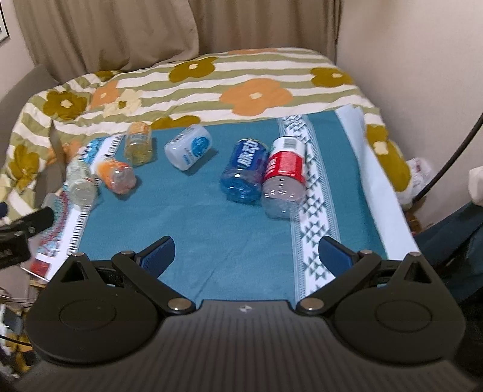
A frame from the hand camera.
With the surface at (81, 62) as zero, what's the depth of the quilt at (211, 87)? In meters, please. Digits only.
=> -0.210
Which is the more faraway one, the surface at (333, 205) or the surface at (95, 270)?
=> surface at (333, 205)
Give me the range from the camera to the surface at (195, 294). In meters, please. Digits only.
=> 0.280
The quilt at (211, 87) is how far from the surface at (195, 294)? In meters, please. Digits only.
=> 0.902
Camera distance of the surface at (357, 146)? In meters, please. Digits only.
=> 0.398
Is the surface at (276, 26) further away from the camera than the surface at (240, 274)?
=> yes
